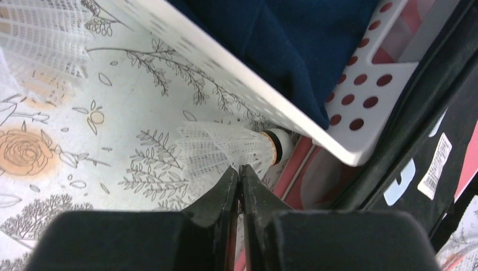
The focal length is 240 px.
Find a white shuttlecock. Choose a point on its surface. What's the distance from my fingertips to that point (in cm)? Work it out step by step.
Where the fingertips would meet: pixel (240, 168), depth ≈ 14.9 cm
White shuttlecock: pixel (220, 146), depth ≈ 17.6 cm
Forward = object depth - fingertip depth = 17.6 - 14.9 = 2.7 cm
Right of the fingertips ≈ -1.4 cm
Down from the fingertips ≈ -1.2 cm
Straight-line distance = √(forward² + right² + down²) = √(2.7² + (-1.4)² + (-1.2)²) = 3.3 cm
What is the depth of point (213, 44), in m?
0.085
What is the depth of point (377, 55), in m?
0.147
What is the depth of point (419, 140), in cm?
11.1
